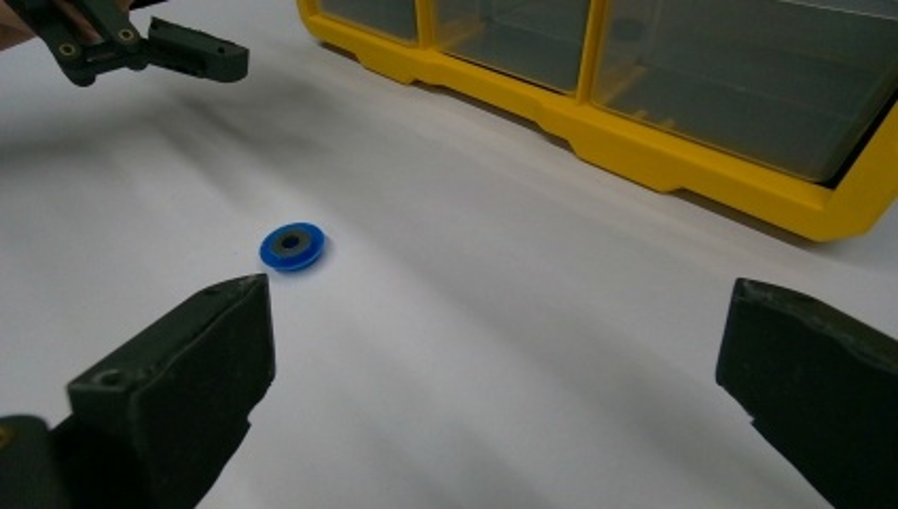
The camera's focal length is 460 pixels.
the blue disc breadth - 0.028 metres
